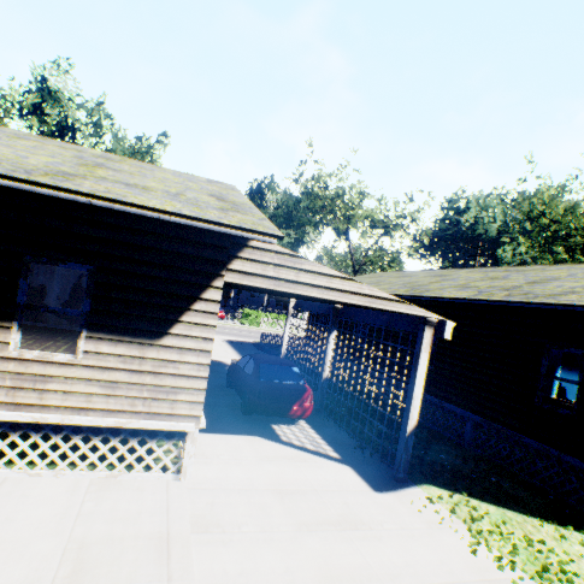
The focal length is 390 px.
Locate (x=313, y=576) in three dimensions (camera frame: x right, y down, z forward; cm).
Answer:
(29, 377, 491)

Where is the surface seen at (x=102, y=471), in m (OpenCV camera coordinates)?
(-3.28, 3.12, 6.44)

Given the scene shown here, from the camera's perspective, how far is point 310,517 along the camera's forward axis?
6324 mm

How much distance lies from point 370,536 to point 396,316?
552cm

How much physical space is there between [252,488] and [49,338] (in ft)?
30.8

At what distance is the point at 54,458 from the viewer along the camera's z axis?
20.3 ft

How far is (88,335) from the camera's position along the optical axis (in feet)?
20.4

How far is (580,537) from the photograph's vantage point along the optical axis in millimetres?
7292

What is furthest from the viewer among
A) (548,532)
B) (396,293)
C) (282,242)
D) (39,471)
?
(282,242)

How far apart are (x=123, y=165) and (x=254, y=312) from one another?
35.1 m

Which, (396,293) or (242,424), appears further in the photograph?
(396,293)

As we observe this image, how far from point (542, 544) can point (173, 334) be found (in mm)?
7561

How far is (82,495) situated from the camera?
579 centimetres

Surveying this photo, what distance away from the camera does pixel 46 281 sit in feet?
48.3

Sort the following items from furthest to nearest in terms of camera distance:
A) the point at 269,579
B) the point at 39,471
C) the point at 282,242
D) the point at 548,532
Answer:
the point at 282,242, the point at 548,532, the point at 39,471, the point at 269,579

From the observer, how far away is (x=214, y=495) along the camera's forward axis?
6475mm

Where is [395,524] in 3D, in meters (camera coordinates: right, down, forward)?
(1.81, 4.08, 6.57)

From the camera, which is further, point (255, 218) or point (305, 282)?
point (305, 282)

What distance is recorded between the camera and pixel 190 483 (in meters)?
6.74

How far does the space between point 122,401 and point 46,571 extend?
2.58 meters

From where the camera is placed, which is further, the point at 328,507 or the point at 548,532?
the point at 548,532

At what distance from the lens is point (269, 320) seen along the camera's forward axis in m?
44.3

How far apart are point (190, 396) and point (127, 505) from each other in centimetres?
190
